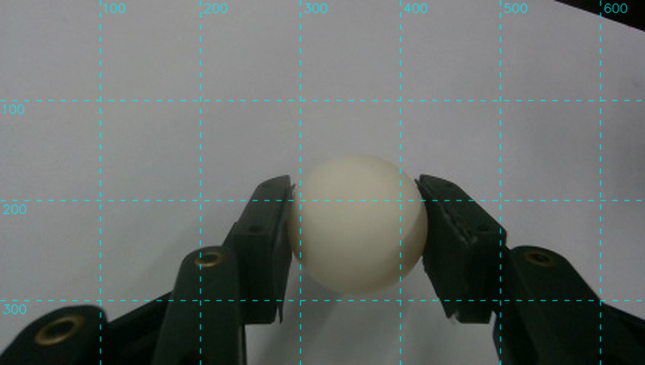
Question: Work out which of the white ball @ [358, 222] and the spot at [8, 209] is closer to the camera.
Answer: The white ball @ [358, 222].

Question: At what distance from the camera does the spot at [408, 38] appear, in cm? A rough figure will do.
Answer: 23 cm.

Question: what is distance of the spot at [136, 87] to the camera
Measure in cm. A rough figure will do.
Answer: 17 cm.

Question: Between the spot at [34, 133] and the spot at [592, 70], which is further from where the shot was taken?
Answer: The spot at [592, 70].

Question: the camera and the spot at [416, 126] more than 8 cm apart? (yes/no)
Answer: Yes.

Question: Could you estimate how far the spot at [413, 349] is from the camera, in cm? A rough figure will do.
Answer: 12 cm.

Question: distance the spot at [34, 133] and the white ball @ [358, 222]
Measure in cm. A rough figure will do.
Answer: 16 cm.

